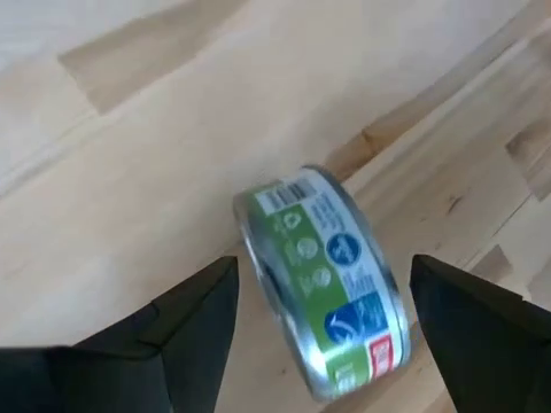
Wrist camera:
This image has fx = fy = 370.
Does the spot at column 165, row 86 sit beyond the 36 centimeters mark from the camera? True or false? False
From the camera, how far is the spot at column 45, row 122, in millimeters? 172 millimeters
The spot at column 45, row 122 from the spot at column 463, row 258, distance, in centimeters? 22.7 centimeters
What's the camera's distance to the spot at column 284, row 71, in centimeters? 19.3 centimeters
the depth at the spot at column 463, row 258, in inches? 8.3 inches
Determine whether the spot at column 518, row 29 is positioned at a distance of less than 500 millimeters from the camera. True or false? True
